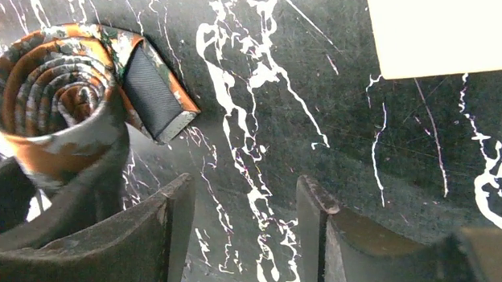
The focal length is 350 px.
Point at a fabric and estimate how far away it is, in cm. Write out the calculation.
Location: (56, 100)
Edges: (38, 30), (123, 162)
Size in pixels = sqrt((123 - 38)**2 + (162 - 30)**2) = 157 px
Real size ~ 10.1 cm
Depth = focal length * real size / size in pixels = 350 * 10.1 / 157 = 22.5 cm
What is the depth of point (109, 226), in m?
0.087
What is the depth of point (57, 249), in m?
0.071
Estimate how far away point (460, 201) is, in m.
0.142
